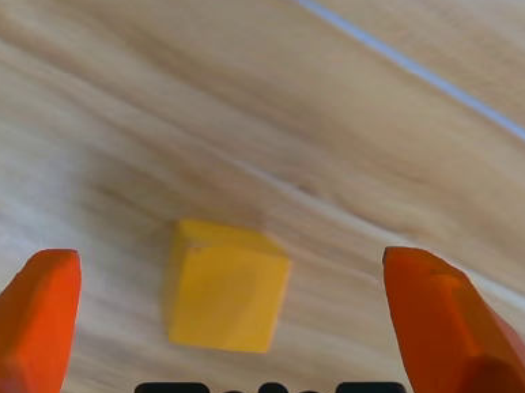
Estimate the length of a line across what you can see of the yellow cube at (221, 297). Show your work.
True size ≈ 4.8 cm
Opposite edges: (212, 347), (236, 228)
Apparent size = √((236 - 212)² + (347 - 228)²) = 121 px
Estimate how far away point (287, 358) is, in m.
0.25
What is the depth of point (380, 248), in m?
0.24
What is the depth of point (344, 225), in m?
0.24
